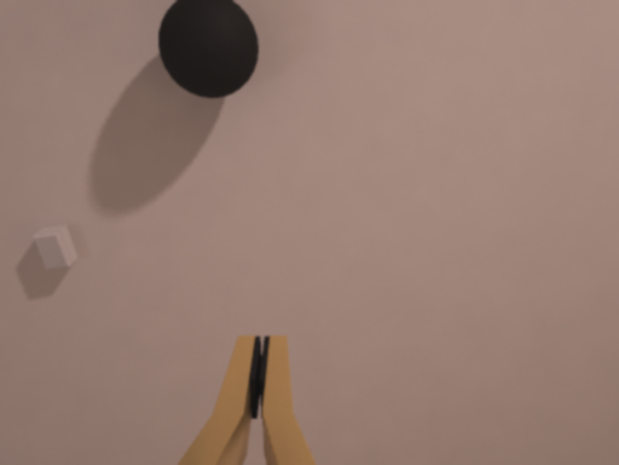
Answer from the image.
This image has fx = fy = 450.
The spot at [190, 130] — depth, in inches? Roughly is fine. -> approximately 14in
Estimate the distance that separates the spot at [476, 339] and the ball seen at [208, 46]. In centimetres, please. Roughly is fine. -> approximately 38cm
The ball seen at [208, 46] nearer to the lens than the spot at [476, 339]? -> yes
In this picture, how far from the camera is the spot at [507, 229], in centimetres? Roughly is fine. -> approximately 42cm
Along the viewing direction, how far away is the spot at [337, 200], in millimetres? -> approximately 395mm
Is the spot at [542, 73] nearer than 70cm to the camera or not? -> yes
